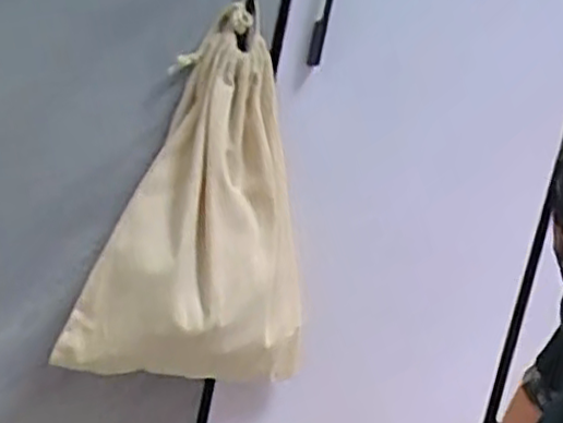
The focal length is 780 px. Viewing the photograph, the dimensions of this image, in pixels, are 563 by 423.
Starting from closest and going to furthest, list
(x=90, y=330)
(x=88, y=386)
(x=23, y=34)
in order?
1. (x=23, y=34)
2. (x=90, y=330)
3. (x=88, y=386)

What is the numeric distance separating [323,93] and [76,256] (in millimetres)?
386

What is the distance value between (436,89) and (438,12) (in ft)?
0.314

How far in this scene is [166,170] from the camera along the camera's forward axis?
0.793m

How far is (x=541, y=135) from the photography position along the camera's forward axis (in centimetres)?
102.8

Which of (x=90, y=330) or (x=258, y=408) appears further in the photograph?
(x=258, y=408)

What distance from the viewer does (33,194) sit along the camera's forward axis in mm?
933

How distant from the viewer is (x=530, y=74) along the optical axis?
96.8cm

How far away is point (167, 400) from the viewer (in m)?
0.893

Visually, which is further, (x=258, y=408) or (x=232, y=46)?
(x=258, y=408)

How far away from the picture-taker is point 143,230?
784mm

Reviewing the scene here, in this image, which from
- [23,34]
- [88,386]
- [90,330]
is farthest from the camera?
[88,386]

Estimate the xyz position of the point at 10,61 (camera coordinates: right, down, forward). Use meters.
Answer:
(-0.250, -0.138, 0.715)

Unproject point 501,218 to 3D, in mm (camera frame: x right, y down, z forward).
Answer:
(293, 10, 1045)

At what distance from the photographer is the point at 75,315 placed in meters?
0.783

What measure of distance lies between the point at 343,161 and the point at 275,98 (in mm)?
129

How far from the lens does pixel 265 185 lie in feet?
2.693

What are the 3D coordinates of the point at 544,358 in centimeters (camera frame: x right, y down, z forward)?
(15.8, 8.8, 46.8)

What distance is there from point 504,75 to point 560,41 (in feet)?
0.287

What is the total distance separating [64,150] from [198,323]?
361 millimetres

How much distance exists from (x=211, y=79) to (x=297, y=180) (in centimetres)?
14.6

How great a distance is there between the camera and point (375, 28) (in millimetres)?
863

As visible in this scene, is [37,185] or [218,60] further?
[37,185]
